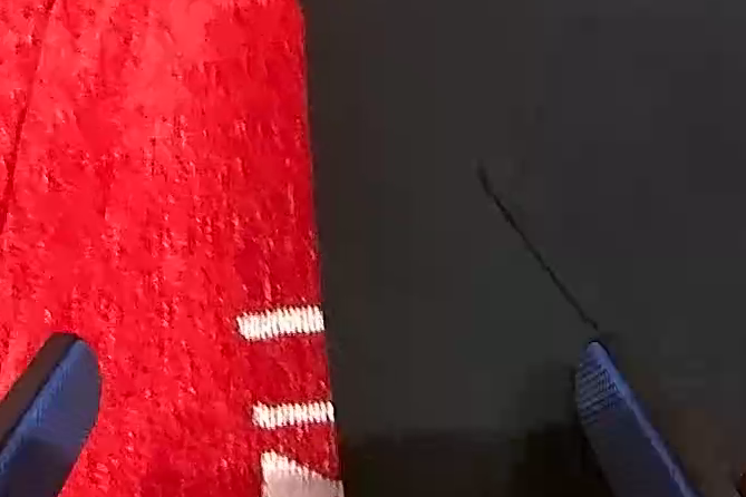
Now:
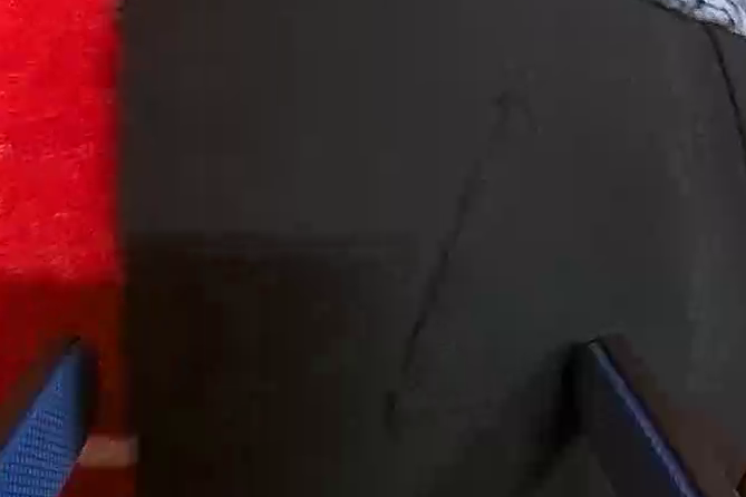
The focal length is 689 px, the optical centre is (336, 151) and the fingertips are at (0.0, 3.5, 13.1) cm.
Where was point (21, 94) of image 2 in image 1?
[251, 92]
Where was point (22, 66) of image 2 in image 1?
[250, 75]
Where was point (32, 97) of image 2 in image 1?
[259, 94]
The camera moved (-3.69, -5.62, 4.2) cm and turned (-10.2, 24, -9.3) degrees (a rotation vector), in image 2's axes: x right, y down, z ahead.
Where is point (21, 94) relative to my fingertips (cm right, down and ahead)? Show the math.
Same point in image 1: (251, 92)
Lens distortion: large, but it mostly cancels out here
Corrected for the turn = (251, 92) rotated by (10.2, -24, 9.3) degrees = (-63, -99)
Disparity in y = -99 - 94 = -193 px
Pixels from centre = -99 - 151 = -250 px
Depth = (focal length * move down - pixels from centre * move ahead) / disparity = (689 * (-5.62) - (-250) * 4.2) / (-193) = (-3872.18 - (-1050)) / (-193) = -2822.18 / (-193) = 14.6 cm
Right of the camera ≈ -7.2 cm
Down from the camera ≈ -1.3 cm
From the fingertips = (right, down, depth) - fingertips = (-7.2, -1.3, 14.6) - (0.0, 3.5, 13.1) = (-7.2, -4.8, 1.5) cm
If I closed now, would that point be between the fingertips? no
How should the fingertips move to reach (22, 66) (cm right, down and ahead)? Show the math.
Same point in image 1: (250, 75)
Lens distortion: large, but it mostly cancels out here
Corrected for the turn = (250, 75) rotated by (10.2, -24, 9.3) degrees = (-62, -120)
Disparity in y = -120 - 66 = -186 px
Pixels from centre = -120 - 151 = -271 px
Depth = (focal length * move down - pixels from centre * move ahead) / disparity = (689 * (-5.62) - (-271) * 4.2) / (-186) = (-3872.18 - (-1138.2)) / (-186) = -2733.98 / (-186) = 14.7 cm
Right of the camera ≈ -7.3 cm
Down from the camera ≈ -2.0 cm
From the fingertips = (right, down, depth) - fingertips = (-7.3, -2.0, 14.7) - (0.0, 3.5, 13.1) = (-7.3, -5.5, 1.6) cm
If I closed now, would that point be between the fingertips? no
